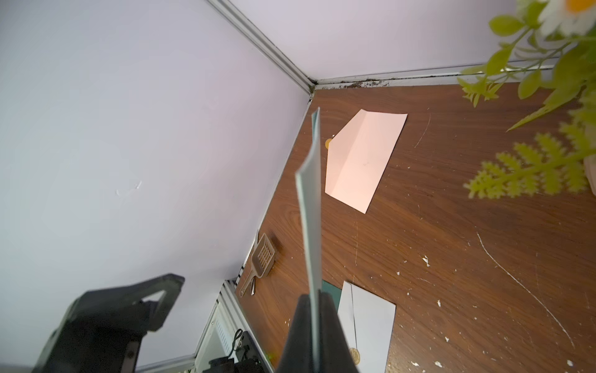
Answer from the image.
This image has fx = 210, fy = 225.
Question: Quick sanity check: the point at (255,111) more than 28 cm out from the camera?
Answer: Yes

